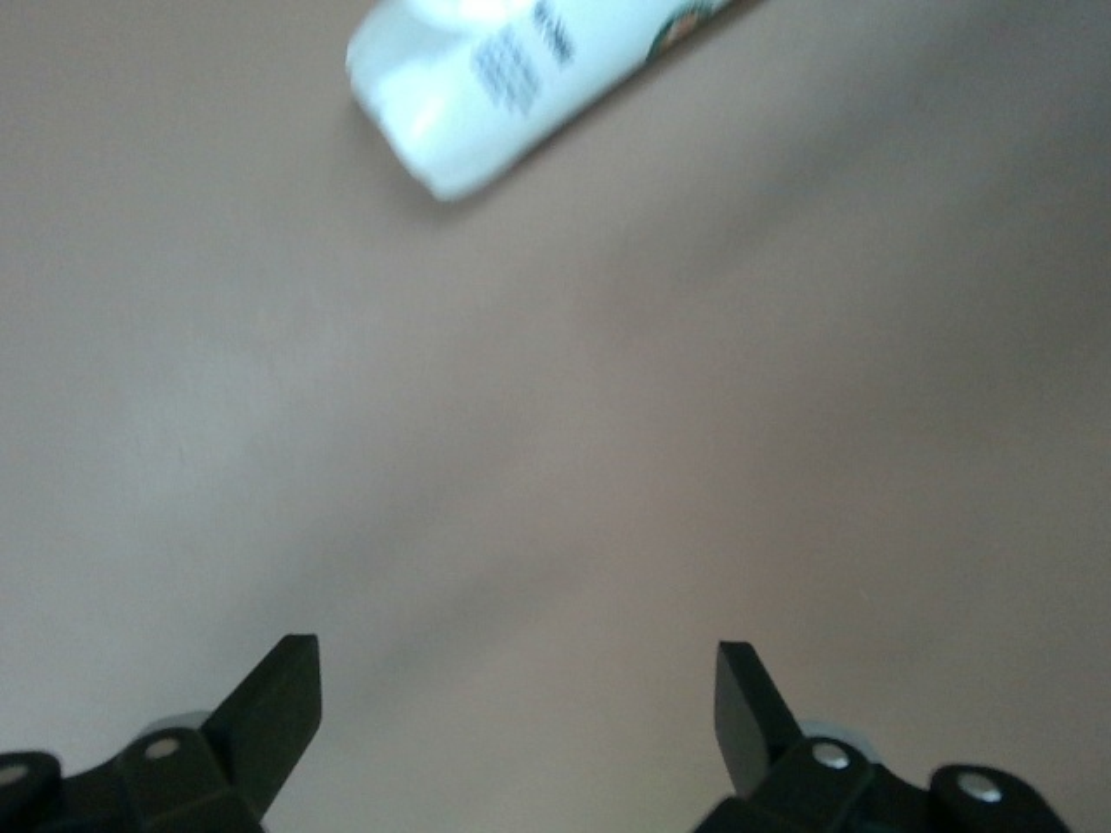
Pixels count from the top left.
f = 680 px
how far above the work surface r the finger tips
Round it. The drop is 8 in.
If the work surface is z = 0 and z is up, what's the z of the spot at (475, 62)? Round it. It's 3 in up.
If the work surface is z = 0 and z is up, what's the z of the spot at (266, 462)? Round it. Its height is 0 in.
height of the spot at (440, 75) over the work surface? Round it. Its height is 3 in.
